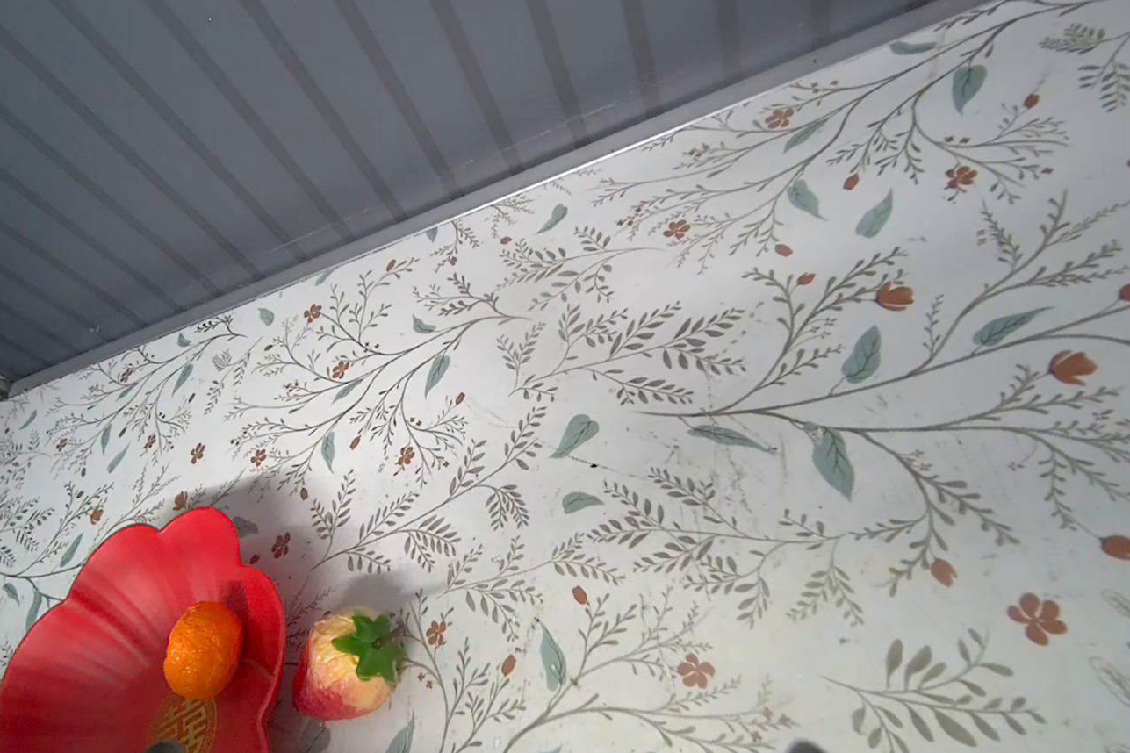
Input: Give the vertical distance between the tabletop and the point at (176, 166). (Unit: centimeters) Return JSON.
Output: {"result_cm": 10.5}
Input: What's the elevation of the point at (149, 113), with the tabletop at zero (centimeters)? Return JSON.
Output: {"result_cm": 14.5}
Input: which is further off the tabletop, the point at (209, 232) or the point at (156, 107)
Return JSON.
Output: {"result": "point at (156, 107)"}
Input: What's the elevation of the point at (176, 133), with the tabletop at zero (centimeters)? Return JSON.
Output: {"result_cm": 12.5}
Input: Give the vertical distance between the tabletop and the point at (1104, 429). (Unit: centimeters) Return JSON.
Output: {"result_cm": 0.0}
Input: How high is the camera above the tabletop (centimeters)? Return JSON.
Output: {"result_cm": 29.7}
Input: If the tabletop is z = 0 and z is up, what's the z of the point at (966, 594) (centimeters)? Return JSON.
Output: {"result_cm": 0.0}
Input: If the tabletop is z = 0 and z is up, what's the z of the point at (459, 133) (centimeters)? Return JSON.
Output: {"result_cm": 3.0}
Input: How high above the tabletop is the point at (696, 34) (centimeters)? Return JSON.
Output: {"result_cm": 2.4}
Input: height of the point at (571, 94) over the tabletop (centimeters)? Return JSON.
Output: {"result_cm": 2.2}
